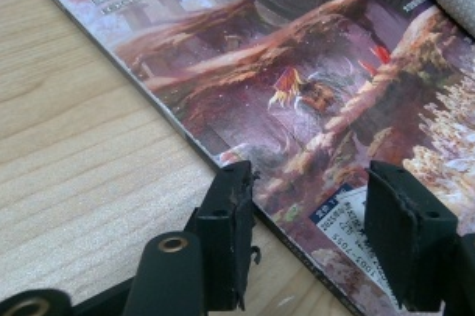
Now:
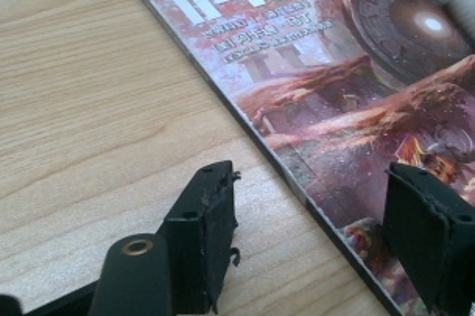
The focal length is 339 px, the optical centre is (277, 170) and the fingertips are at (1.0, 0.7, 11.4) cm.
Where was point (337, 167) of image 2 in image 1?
[215, 102]
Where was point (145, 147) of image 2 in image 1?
[21, 103]
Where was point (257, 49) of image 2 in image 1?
out of view
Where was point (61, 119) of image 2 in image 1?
out of view
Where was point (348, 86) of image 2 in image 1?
[230, 27]
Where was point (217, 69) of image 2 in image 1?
[94, 21]
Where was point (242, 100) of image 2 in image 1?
[120, 49]
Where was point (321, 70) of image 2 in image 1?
[203, 15]
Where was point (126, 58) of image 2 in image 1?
out of view
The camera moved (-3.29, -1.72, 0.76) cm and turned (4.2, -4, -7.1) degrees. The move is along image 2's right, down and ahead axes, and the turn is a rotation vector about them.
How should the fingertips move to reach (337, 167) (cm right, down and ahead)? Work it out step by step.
In image 1: (215, 102)
Lens distortion: small
Corrected for the turn = (215, 102) rotated by (-4.2, 4, 7.1) degrees = (247, 122)
Shift in x = 247 - 337 = -90 px
Pixels from centre = 247 - 277 = -30 px
Depth = (focal length * move right - pixels from centre * move ahead) / shift = (339 * (-3.29) - (-30) * 0.76) / (-90) = (-1115.31 - (-22.8)) / (-90) = -1092.51 / (-90) = 12.1 cm
Right of the camera = (x - centre x) * depth / focal length = (337 - 277) * 12.1 / 339 = 2.1 cm
Down from the camera = (y - centre y) * depth / focal length = (167 - 170) * 12.1 / 339 = -0.1 cm
Offset = (right, down, depth) - fingertips = (2.1, -0.1, 12.1) - (1.0, 0.7, 11.4) = (1.1, -0.8, 0.7) cm
Between the fingers? maybe
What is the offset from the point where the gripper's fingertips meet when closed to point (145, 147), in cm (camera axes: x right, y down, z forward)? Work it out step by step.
In image 1: (21, 103)
Lens distortion: small
Corrected for the turn = (21, 103) rotated by (-4.2, 4, 7.1) degrees = (68, 103)
Shift in x = 68 - 145 = -77 px
Pixels from centre = 68 - 277 = -209 px
Depth = (focal length * move right - pixels from centre * move ahead) / shift = (339 * (-3.29) - (-209) * 0.76) / (-77) = (-1115.31 - (-158.84)) / (-77) = -956.47 / (-77) = 12.4 cm
Right of the camera = (x - centre x) * depth / focal length = (145 - 277) * 12.4 / 339 = -4.8 cm
Down from the camera = (y - centre y) * depth / focal length = (147 - 170) * 12.4 / 339 = -0.8 cm
Offset = (right, down, depth) - fingertips = (-4.8, -0.8, 12.4) - (1.0, 0.7, 11.4) = (-5.8, -1.5, 1.0) cm
Between the fingers? no
